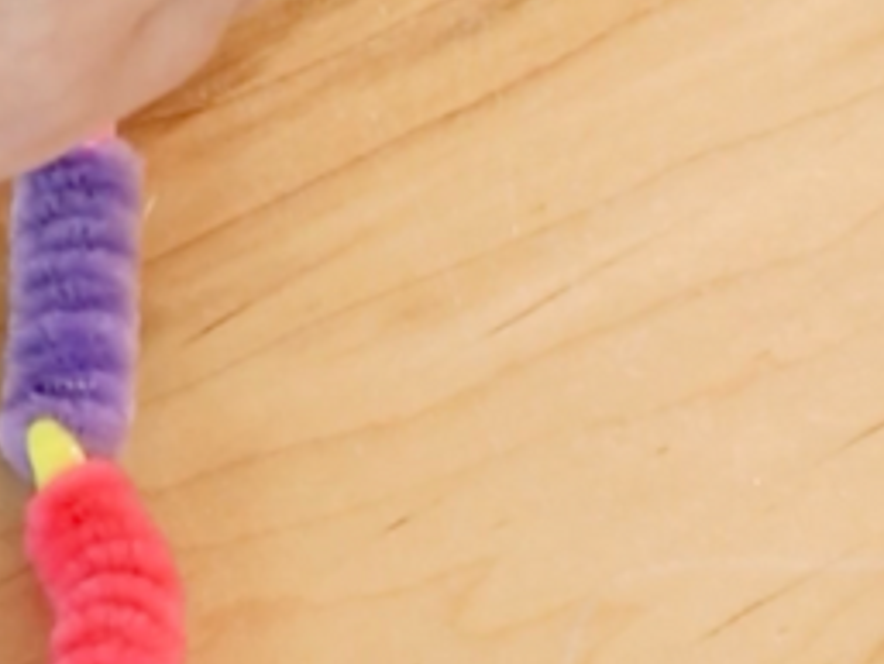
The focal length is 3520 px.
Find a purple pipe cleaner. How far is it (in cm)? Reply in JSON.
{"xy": [73, 301], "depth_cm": 31.4}
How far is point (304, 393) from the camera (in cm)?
31.7
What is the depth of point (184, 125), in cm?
33.2
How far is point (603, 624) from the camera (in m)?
0.306
